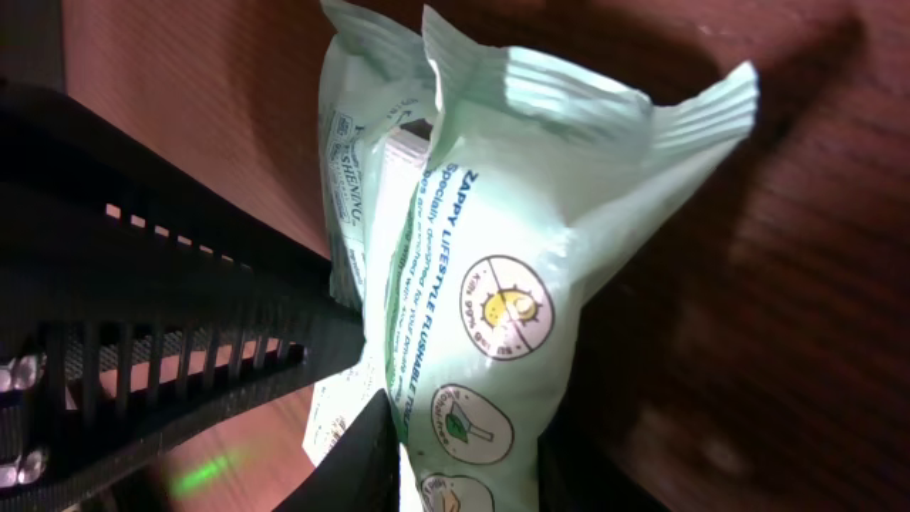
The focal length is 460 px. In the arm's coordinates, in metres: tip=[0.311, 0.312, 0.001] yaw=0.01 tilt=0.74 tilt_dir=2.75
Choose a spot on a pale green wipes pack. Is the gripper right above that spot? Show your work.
Pale green wipes pack: at (566, 164)
Where the gripper would land: (449, 423)
Offset right in the image ≈ 0.024 m
Offset up in the image ≈ 0.052 m
Image right, in the arm's axes = (cos(yaw), sin(yaw)) = (cos(0.01), sin(0.01)) = (1.000, 0.010)
Image up, in the arm's axes = (-sin(yaw), cos(yaw)) = (-0.010, 1.000)
Move = offset right × image right + offset up × image up = 0.024 × (1.000, 0.010) + 0.052 × (-0.010, 1.000) = (0.023, 0.052) m
Goal = tip + move = (0.311, 0.312) + (0.023, 0.052) = (0.334, 0.364) m
Length of the move = √(0.023² + 0.052²) = 0.057 m
Lined up (within 0.02 m)? 0.057 ≥ 0.02, so no
